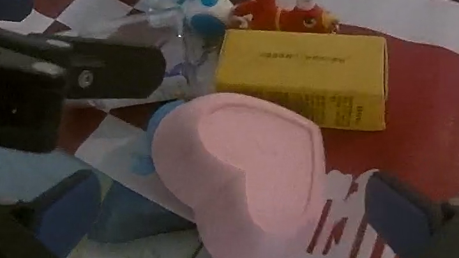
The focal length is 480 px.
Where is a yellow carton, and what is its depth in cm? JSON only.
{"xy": [303, 78], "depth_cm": 19.3}
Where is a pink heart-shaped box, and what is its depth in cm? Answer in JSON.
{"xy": [246, 174], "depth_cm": 12.3}
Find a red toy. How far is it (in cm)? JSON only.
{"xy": [284, 17], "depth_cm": 22.5}
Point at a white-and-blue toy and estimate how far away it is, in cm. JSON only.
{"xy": [188, 7], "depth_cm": 23.8}
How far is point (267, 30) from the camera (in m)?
0.225
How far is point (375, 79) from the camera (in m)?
0.187
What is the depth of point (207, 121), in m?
0.130
